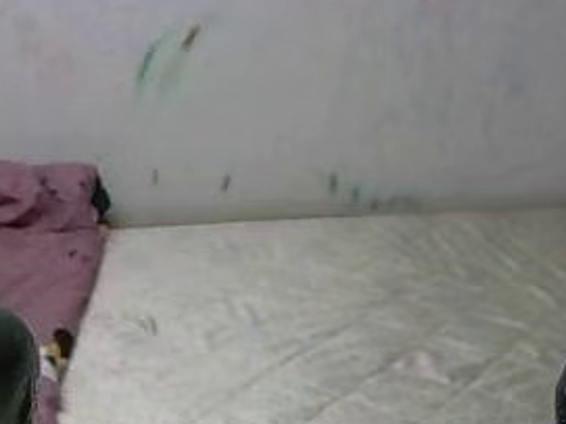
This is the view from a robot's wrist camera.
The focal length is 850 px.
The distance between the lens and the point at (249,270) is 1.21 metres.
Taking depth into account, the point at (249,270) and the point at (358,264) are 0.16 metres apart.
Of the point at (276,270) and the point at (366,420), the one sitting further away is the point at (276,270).
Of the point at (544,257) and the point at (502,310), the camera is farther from the point at (544,257).
